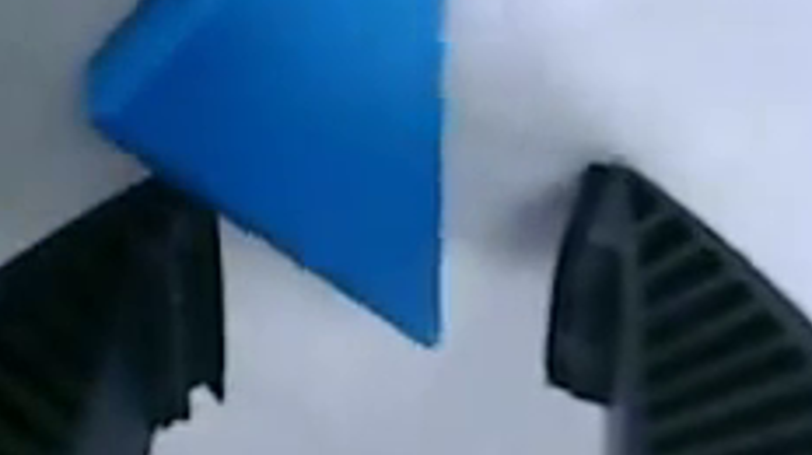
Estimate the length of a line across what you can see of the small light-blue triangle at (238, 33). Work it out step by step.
Actual size: about 2.5 cm
Opposite edges: (110, 31), (446, 37)
Size in the image = sqrt((446 - 110)^2 + (37 - 31)^2) = 336 px
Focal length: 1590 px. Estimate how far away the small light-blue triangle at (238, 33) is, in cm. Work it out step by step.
Depth = focal length * actual size / size in the image = 1590 * 2.5 / 336 = 11.8 cm
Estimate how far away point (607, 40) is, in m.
0.117
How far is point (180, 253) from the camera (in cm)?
11.8
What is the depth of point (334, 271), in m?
0.121
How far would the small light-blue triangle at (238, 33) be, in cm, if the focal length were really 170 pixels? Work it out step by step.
Depth = focal length * actual size / size in the image = 170 * 2.5 / 336 = 1.3 cm
